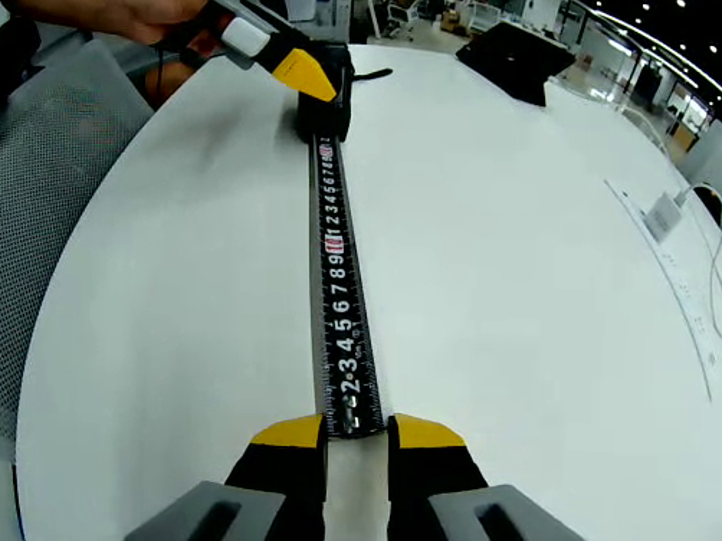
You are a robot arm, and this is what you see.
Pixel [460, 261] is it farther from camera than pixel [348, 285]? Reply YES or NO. YES
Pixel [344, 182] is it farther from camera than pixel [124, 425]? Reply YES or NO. YES
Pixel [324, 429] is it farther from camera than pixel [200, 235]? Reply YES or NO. NO
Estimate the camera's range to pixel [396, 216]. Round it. ~21 centimeters
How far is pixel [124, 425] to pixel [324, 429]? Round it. ~12 centimeters
